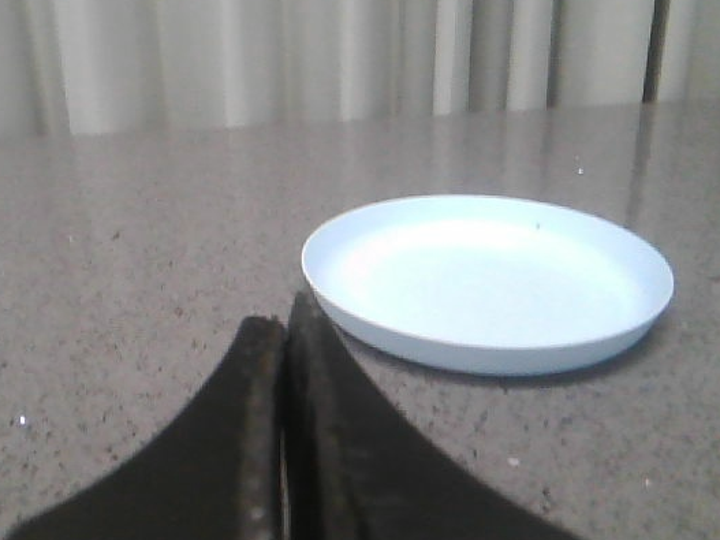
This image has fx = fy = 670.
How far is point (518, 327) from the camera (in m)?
0.322
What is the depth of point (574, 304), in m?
0.339
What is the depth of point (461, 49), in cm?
74.9
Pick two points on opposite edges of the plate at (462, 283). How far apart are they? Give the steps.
Real size ~ 17.1 cm
Edges: (307, 278), (672, 292)
Size in the image = sqrt((672 - 307)**2 + (292 - 278)**2) = 365 px
